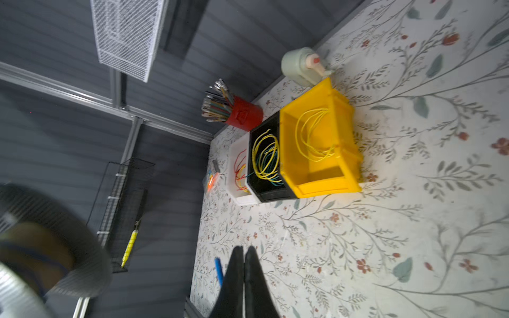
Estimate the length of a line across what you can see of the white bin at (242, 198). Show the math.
True span: about 18.8 cm
Edges: (234, 141), (244, 205)
Apparent span = sqrt((244 - 234)^2 + (205 - 141)^2) = 65 px
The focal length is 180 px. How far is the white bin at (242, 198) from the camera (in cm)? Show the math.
Distance = focal length * true span / apparent span = 180 * 18.8 / 65 = 52.1 cm
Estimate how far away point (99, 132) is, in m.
0.773
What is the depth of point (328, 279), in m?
0.308
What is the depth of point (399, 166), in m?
0.259
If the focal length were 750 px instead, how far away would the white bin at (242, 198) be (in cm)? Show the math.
Distance = focal length * true span / apparent span = 750 * 18.8 / 65 = 216.9 cm
